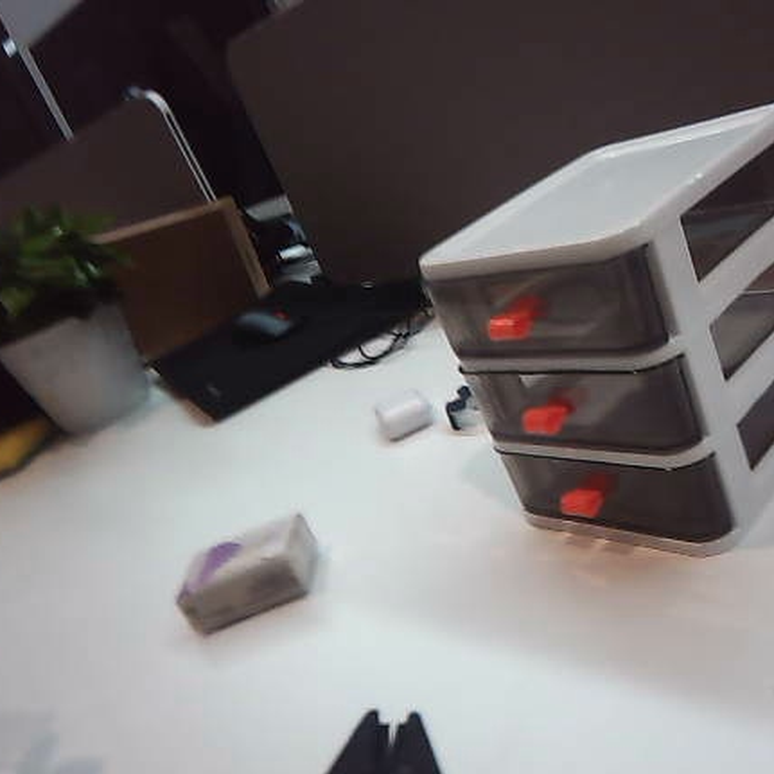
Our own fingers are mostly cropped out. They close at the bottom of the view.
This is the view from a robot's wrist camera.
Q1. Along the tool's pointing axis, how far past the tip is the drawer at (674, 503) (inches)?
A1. about 9.4 in

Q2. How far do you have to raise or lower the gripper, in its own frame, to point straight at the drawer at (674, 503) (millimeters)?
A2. down by 142 mm

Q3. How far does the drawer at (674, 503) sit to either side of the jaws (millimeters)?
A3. right by 96 mm

